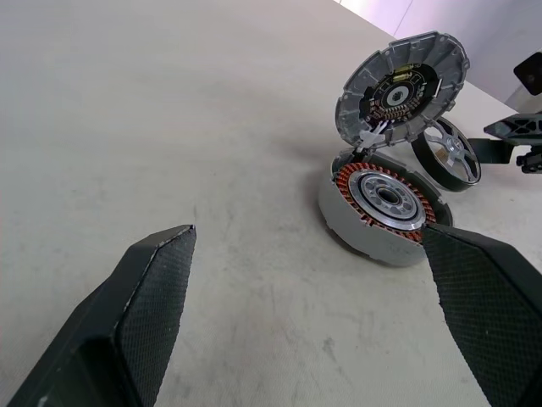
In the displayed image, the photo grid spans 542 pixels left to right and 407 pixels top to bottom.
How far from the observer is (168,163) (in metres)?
0.214

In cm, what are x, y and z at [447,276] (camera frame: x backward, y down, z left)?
(-8.9, 1.9, -4.7)

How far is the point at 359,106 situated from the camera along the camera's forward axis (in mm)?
223

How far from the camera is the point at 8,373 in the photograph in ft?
0.382

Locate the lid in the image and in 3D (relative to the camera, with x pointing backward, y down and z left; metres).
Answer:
(405, 89), at (-0.213, -0.075, -0.084)

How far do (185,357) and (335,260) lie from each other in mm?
105

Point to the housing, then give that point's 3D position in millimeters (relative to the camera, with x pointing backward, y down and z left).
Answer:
[381,208], at (-207, 1, -67)

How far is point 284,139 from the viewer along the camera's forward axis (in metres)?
0.273

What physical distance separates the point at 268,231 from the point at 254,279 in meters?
0.036

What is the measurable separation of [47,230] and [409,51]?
22.2cm

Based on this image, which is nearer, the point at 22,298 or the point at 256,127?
the point at 22,298

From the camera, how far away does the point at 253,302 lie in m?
0.168

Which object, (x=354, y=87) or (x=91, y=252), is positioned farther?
(x=354, y=87)

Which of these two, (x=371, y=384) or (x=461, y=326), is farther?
(x=371, y=384)

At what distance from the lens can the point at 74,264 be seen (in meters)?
0.150

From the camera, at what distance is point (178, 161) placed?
218 mm

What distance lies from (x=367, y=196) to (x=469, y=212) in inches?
5.87

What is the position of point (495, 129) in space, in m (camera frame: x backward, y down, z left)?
(-0.330, -0.078, -0.221)

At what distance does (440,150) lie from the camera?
299mm
